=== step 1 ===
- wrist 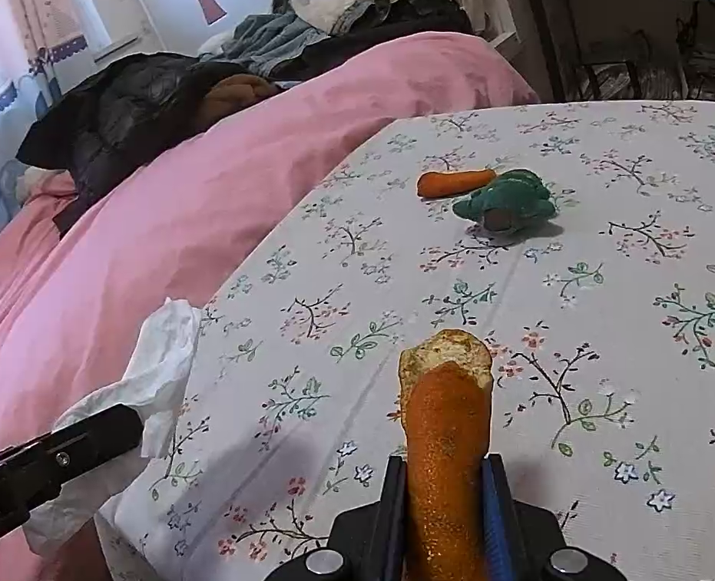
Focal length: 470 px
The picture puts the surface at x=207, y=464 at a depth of 23.7 cm.
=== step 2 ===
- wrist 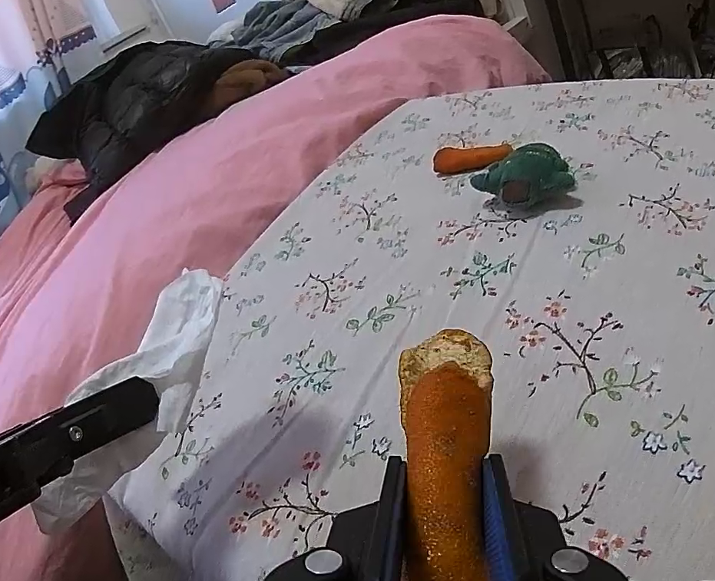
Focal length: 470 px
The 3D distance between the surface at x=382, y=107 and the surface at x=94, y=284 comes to 36.9 cm.
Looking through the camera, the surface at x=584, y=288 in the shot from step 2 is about 20.9 cm away.
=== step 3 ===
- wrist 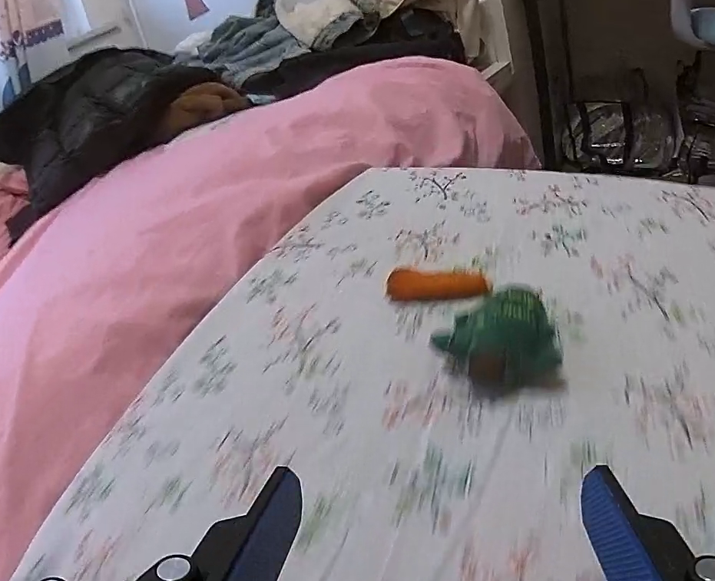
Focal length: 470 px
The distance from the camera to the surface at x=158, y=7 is 135.2 cm.
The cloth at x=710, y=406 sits 17.0 cm from the camera.
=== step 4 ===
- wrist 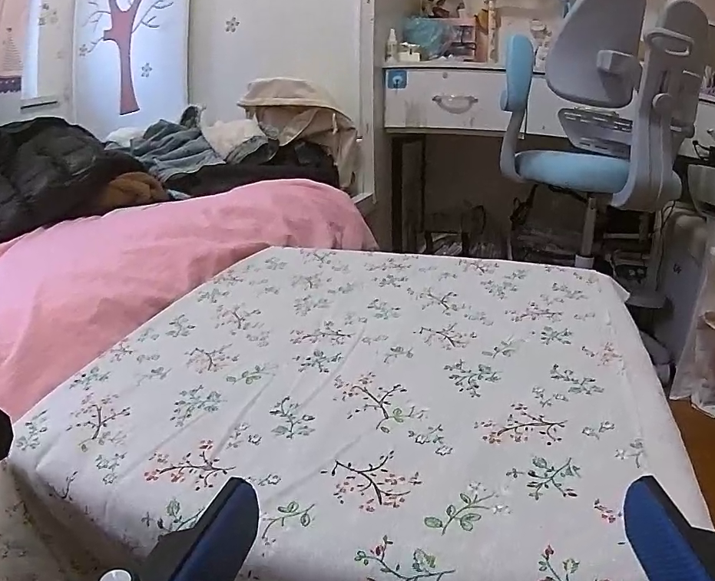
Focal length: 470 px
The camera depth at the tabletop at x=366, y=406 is 32.6 cm.
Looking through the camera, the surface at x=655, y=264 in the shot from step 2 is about 19.9 cm away.
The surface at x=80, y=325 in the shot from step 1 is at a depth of 38.7 cm.
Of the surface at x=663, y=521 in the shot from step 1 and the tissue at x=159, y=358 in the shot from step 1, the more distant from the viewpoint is the tissue at x=159, y=358 in the shot from step 1.
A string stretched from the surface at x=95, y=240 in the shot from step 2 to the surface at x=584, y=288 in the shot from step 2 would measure 56.3 cm.
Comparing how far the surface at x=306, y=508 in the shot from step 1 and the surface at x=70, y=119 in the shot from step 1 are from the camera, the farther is the surface at x=70, y=119 in the shot from step 1.
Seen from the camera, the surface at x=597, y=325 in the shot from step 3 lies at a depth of 23.4 cm.
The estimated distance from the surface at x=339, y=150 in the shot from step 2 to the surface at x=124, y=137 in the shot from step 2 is 64.4 cm.
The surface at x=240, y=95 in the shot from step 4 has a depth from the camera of 140.9 cm.
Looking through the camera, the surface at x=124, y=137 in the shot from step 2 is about 87.7 cm away.
